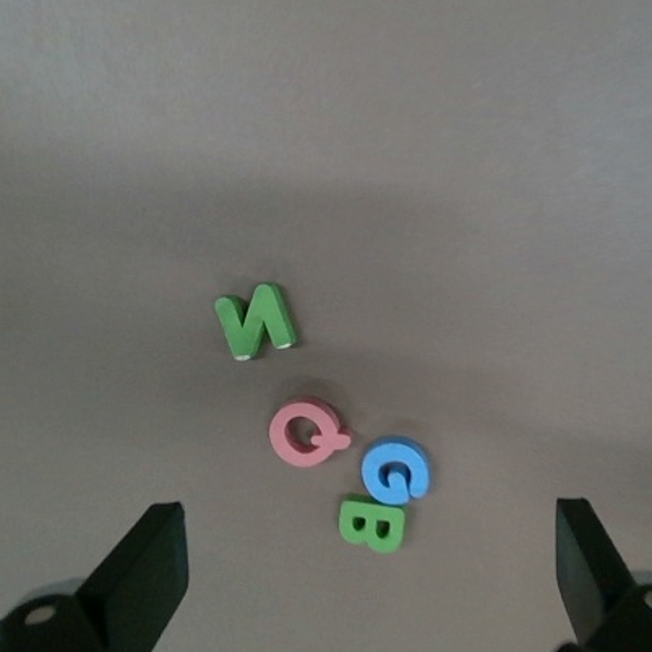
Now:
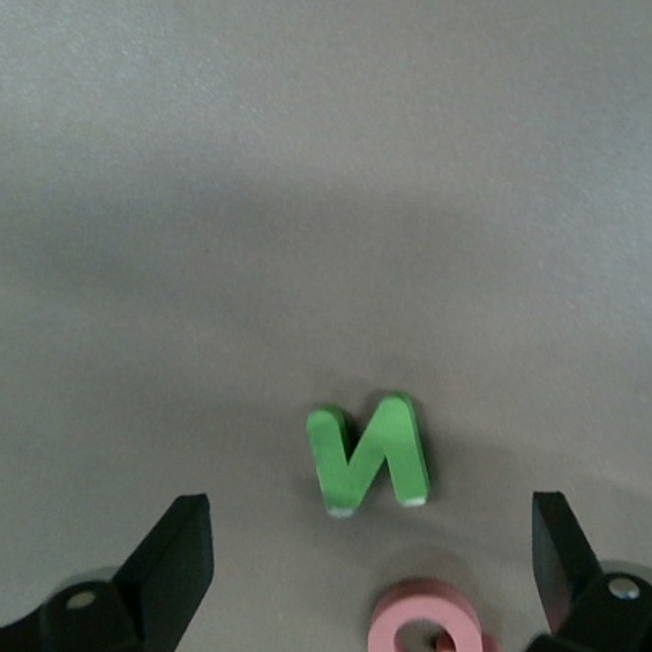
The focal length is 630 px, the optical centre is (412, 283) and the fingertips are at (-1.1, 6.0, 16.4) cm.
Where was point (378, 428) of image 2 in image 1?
[257, 304]
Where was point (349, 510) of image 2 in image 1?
[247, 356]
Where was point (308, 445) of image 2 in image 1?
[218, 319]
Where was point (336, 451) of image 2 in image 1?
[235, 321]
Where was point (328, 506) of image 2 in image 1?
[235, 355]
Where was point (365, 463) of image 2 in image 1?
[252, 326]
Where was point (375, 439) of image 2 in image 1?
[255, 311]
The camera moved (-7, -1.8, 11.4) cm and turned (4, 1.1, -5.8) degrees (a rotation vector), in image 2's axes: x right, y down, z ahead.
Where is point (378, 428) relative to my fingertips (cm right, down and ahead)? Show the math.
Same point in image 1: (257, 304)
Lens distortion: small
With the camera's turn undone = (257, 304) rotated by (-4, -1.1, 5.8) degrees = (240, 332)
Shift in x = 240 − 378 = -138 px
Pixels from centre = 240 − 412 = -172 px
Depth = (focal length × move right − pixels from centre × move ahead) / shift = (630 × (-7) − (-172) × 11.4) / (-138) = (-4410 − (-1960.8)) / (-138) = -2449.2 / (-138) = 17.7 cm
Right of the camera = (x − centre x) × depth / focal length = (378 − 412) × 17.7 / 630 = -1.0 cm
Down from the camera = (y − centre y) × depth / focal length = (428 − 283) × 17.7 / 630 = 4.1 cm
Offset = (right, down, depth) − fingertips = (-1.0, 4.1, 17.7) − (-1.1, 6.0, 16.4) = (0.1, -1.9, 1.3) cm
Between the fingers? no
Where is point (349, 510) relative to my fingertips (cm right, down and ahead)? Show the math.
Same point in image 1: (247, 356)
Lens distortion: small
With the camera's turn undone = (247, 356) rotated by (-4, -1.1, 5.8) degrees = (223, 383)
Shift in y = 383 − 510 = -127 px
Pixels from centre = 383 − 283 = 100 px
Depth = (focal length × move down − pixels from centre × move ahead) / shift = (630 × (-1.8) − 100 × 11.4) / (-127) = (-1134 − 1140) / (-127) = -2274 / (-127) = 17.9 cm
Right of the camera = (x − centre x) × depth / focal length = (349 − 412) × 17.9 / 630 = -1.8 cm
Down from the camera = (y − centre y) × depth / focal length = (510 − 283) × 17.9 / 630 = 6.4 cm
Offset = (right, down, depth) − fingertips = (-1.8, 6.4, 17.9) − (-1.1, 6.0, 16.4) = (-0.7, 0.4, 1.5) cm
Between the fingers? maybe
